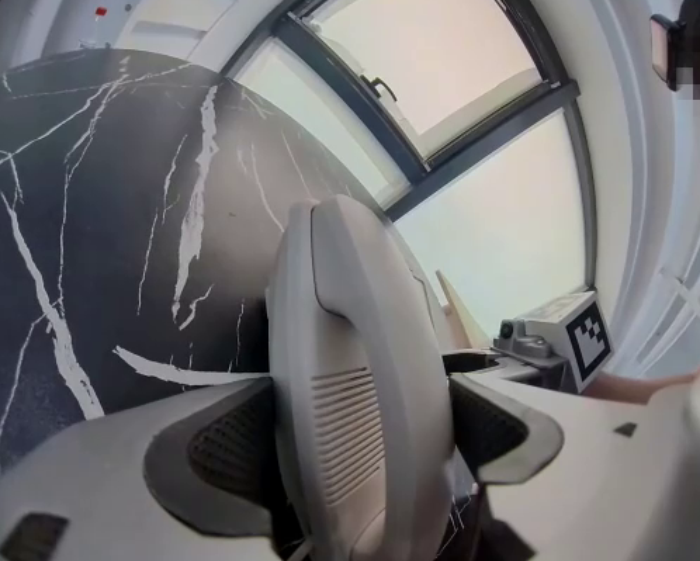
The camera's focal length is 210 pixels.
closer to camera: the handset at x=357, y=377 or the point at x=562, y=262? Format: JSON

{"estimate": "handset at x=357, y=377"}

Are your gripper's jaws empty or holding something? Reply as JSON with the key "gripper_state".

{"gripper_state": "holding something"}

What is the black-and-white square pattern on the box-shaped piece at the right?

It is a printed visual tracking marker.

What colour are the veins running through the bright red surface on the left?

White, but the surface is black.

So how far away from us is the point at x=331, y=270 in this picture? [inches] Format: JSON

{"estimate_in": 3.9}

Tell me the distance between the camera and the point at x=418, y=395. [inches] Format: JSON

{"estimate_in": 3.0}

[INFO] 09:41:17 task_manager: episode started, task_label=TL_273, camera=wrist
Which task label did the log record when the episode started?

The log recorded the task label TL_273.

